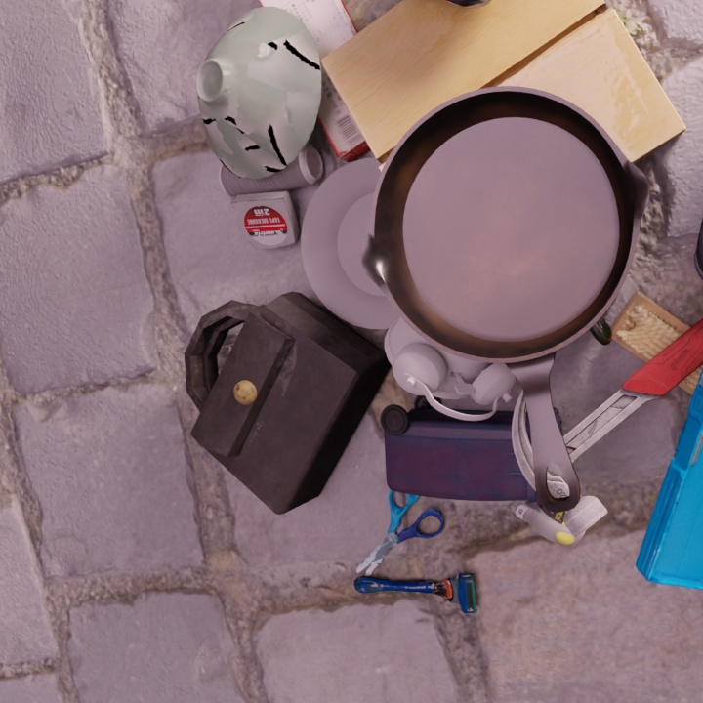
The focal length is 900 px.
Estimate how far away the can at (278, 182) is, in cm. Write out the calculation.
Edge pixels: (223, 187), (323, 159)
Actual span across the line of sight ≈ 10.9 cm
Span in pixels = sqrt((323 - 223)^2 + (187 - 159)^2) = 104 px
Depth = focal length * actual span / span in pixels = 900 * 10.9 / 104 = 94.3 cm
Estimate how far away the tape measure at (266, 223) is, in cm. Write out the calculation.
Edge pixels: (238, 218), (297, 218)
Actual span across the line of sight ≈ 6.2 cm
Span in pixels = 297 - 238 = 59 px
Depth = focal length * actual span / span in pixels = 900 * 6.2 / 59 = 94.6 cm
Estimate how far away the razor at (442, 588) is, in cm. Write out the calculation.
Edge pixels: (354, 588), (476, 588)
Actual span across the line of sight ≈ 12.8 cm
Span in pixels = 476 - 354 = 122 px
Depth = focal length * actual span / span in pixels = 900 * 12.8 / 122 = 94.4 cm
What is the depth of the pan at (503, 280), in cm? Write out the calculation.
Edge pixels: (570, 103), (511, 481)
Actual span across the line of sight ≈ 32.5 cm
Span in pixels = sqrt((570 - 511)^2 + (481 - 103)^2) = 383 px
Depth = focal length * actual span / span in pixels = 900 * 32.5 / 383 = 76.4 cm
